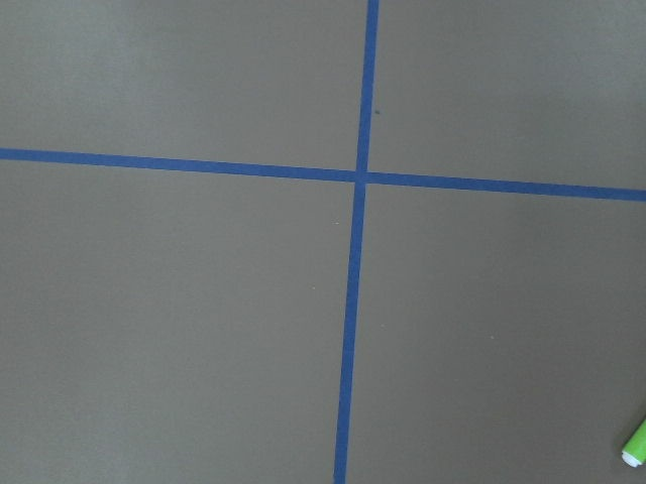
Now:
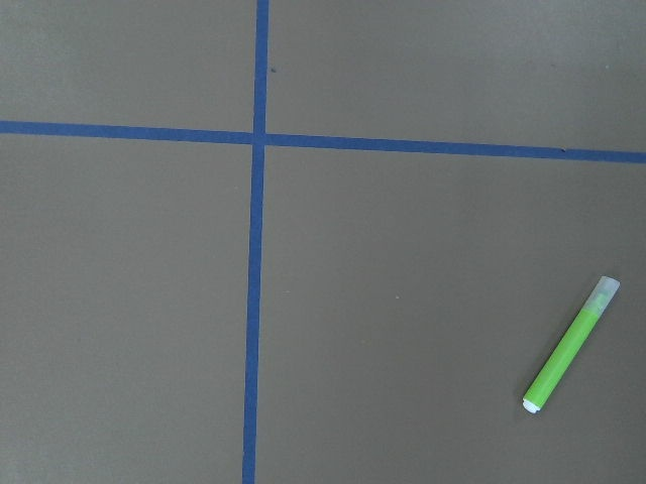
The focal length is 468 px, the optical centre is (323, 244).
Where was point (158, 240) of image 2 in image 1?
[264, 269]
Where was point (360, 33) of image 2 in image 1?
[463, 77]
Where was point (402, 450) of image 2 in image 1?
out of view
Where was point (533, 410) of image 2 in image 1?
[634, 464]
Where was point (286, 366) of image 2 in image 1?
[378, 398]
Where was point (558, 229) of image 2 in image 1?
out of view
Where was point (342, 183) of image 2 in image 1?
[440, 221]
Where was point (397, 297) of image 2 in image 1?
[492, 337]
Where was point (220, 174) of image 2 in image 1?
[323, 210]
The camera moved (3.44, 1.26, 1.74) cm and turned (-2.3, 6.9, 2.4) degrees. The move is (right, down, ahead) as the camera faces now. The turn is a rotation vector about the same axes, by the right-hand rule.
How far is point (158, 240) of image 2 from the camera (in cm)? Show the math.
Same point in image 1: (264, 269)
Lens distortion: small
With the camera's turn undone = (264, 269) rotated by (2.3, -6.9, -2.4) degrees = (206, 254)
Parallax in x = 206 - 158 = 48 px
Pixels from centre = 206 - 323 = -117 px
Depth = (focal length * move right - pixels from centre * move ahead) / parallax = (468 * 3.44 - (-117) * 1.74) / 48 = (1609.92 - (-203.58)) / 48 = 1813.5 / 48 = 37.8 cm
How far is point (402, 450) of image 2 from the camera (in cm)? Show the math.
Same point in image 1: out of view, so can't triangulate
Depth ~ 39.0 cm
